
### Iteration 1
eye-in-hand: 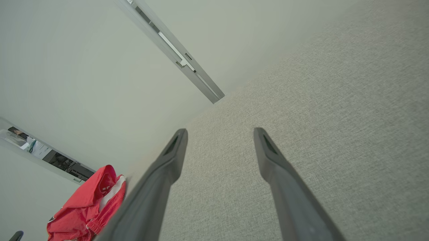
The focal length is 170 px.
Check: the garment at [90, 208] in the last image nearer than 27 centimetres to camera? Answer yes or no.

no


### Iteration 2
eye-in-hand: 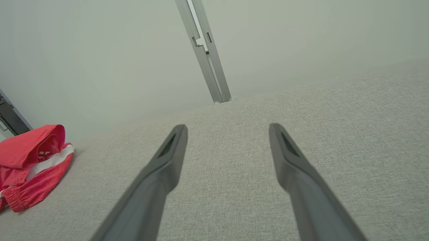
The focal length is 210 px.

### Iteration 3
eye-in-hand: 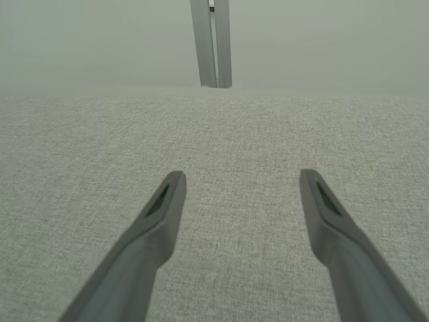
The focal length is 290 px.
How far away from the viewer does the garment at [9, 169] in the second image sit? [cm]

roughly 39.7 centimetres

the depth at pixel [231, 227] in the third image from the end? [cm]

roughly 20.1 centimetres


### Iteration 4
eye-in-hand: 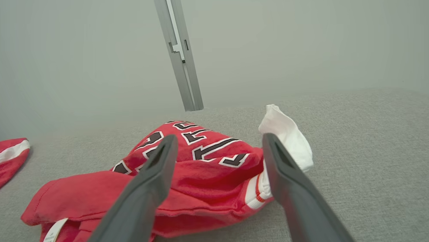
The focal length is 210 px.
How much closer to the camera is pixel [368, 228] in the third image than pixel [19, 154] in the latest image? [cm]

27.7 centimetres

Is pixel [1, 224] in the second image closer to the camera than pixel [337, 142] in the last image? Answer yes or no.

no

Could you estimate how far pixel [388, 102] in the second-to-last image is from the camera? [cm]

roughly 29.0 centimetres

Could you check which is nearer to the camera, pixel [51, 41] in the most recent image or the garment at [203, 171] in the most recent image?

the garment at [203, 171] in the most recent image

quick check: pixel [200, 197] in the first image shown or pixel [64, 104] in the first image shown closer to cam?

pixel [200, 197] in the first image shown

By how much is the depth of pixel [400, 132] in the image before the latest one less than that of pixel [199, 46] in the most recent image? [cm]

49.0 centimetres

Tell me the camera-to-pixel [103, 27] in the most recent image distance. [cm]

roughly 71.8 centimetres

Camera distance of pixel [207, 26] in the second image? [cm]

roughly 68.1 centimetres

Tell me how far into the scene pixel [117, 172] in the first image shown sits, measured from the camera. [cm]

roughly 112.2 centimetres

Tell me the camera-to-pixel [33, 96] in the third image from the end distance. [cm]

roughly 94.0 centimetres

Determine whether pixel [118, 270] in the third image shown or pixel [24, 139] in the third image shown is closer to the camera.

pixel [118, 270] in the third image shown

